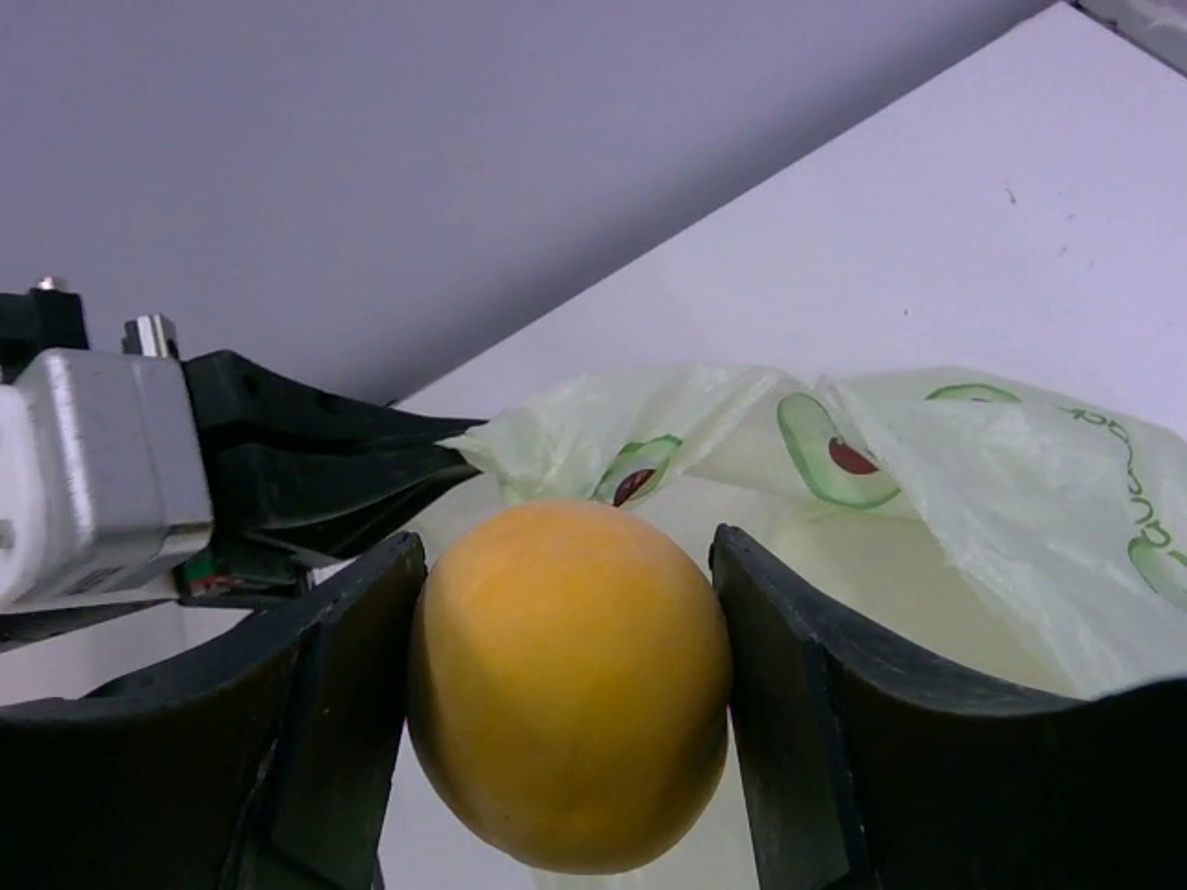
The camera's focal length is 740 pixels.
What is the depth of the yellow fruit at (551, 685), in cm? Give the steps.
Physical size ≈ 5.2 cm
Opposite edges: (410, 679), (728, 694)
Apparent size = √((728 − 410)² + (694 − 679)²) = 318 px
Depth = focal length × physical size ÷ apparent size = 740 × 5.2 ÷ 318 = 12.1 cm
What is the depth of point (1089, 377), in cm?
42.5
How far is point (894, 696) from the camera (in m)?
0.07
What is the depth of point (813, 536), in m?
0.44
